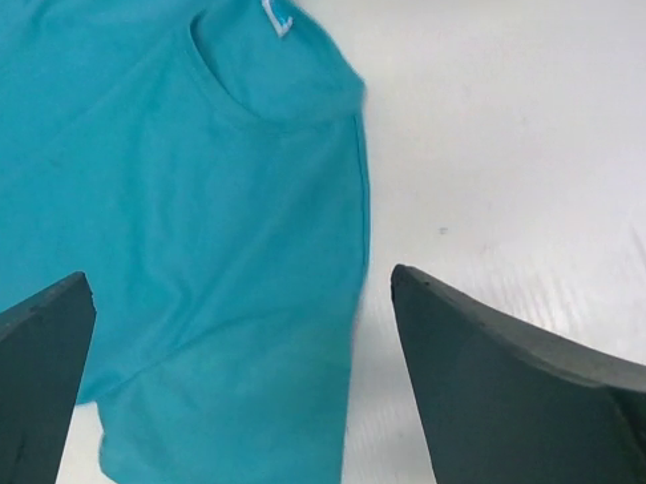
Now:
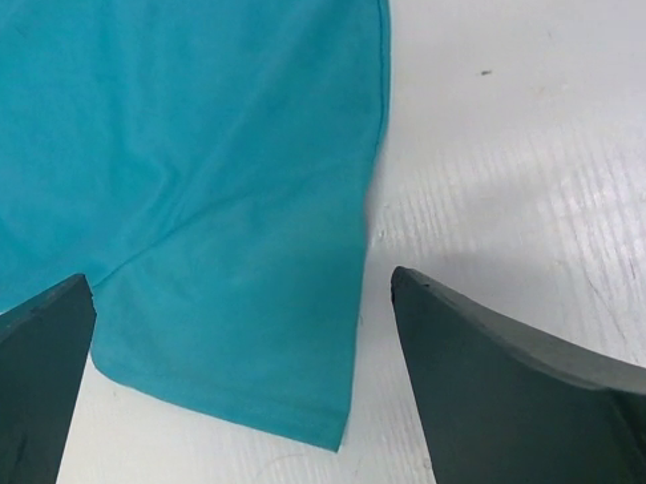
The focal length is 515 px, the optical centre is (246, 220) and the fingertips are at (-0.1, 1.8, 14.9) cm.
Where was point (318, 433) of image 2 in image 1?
out of view
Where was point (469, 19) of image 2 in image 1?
[429, 191]
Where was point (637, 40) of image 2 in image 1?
[551, 216]
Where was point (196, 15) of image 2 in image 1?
[211, 165]
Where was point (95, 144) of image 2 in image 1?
[115, 264]
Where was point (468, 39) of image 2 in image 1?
[429, 205]
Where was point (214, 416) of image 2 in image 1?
out of view
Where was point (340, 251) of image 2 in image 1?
[331, 368]
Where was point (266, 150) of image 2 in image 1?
[269, 281]
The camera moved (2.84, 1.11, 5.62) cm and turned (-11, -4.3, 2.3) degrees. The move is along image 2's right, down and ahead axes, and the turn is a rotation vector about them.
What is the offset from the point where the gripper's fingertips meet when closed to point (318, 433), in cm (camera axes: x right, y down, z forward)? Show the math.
Same point in image 1: out of view, so can't triangulate
Depth by eye ≈ 24.7 cm
Right of the camera = (x - centre x) × depth / focal length = (318 - 246) × 24.7 / 515 = 3.5 cm
Down from the camera = (y - centre y) × depth / focal length = (433 - 220) × 24.7 / 515 = 10.2 cm
From the fingertips = (right, down, depth) - fingertips = (3.5, 10.2, 24.7) - (-0.1, 1.8, 14.9) = (3.6, 8.4, 9.8) cm
Would closing now pinch that exact spot? no
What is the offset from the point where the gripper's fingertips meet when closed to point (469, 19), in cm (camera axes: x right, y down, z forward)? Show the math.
Same point in image 1: (429, 191)
Lens distortion: small
Without the rotation = (429, 191) rotated by (11, 4.3, -2.3) degrees = (477, 78)
Shift in y = 78 - 19 = 59 px
Pixels from centre = 78 - 220 = -142 px
Depth = (focal length × move down - pixels from centre × move ahead) / shift = (515 × 1.11 - (-142) × 5.62) / 59 = (571.65 - (-798.04)) / 59 = 1369.69 / 59 = 23.2 cm
Right of the camera ≈ 10.2 cm
Down from the camera ≈ -9.2 cm
From the fingertips = (right, down, depth) - fingertips = (10.2, -9.2, 23.2) - (-0.1, 1.8, 14.9) = (10.3, -11.0, 8.3) cm
Would closing now pinch that exact spot? no
